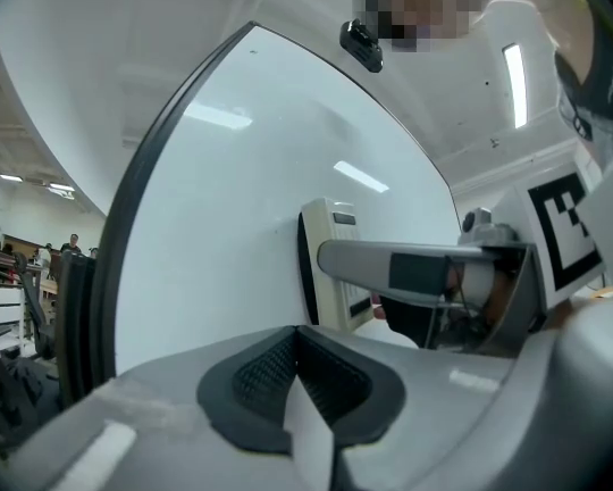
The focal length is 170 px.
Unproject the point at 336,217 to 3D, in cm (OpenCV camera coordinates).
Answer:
(2.6, -2.4, 14.5)

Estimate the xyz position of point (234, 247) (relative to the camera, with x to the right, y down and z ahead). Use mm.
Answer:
(-61, 2, 137)

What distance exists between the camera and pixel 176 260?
0.106 m

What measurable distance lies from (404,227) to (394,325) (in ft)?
0.860

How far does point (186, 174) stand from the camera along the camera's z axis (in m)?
0.118

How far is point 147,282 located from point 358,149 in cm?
37.3

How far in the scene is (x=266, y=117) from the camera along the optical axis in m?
0.181

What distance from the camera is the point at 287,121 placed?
0.667 ft

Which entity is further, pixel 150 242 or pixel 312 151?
pixel 312 151

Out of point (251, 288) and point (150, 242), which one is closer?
point (150, 242)

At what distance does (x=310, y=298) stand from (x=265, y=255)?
6.5 centimetres

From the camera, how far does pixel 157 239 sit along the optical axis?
98 millimetres

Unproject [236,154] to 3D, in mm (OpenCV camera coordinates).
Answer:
(-69, -92, 150)

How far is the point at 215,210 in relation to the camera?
131 mm

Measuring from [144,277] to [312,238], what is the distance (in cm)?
13.2

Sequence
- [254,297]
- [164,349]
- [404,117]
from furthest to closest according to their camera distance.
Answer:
[404,117] > [254,297] > [164,349]

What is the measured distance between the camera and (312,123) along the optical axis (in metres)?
0.236

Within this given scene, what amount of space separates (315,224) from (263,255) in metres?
0.054

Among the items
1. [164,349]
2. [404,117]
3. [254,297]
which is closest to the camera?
[164,349]

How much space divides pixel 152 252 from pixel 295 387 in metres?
0.173

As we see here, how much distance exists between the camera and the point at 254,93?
0.176 metres

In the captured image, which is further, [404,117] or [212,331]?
[404,117]

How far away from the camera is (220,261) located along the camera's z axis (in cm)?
12.8
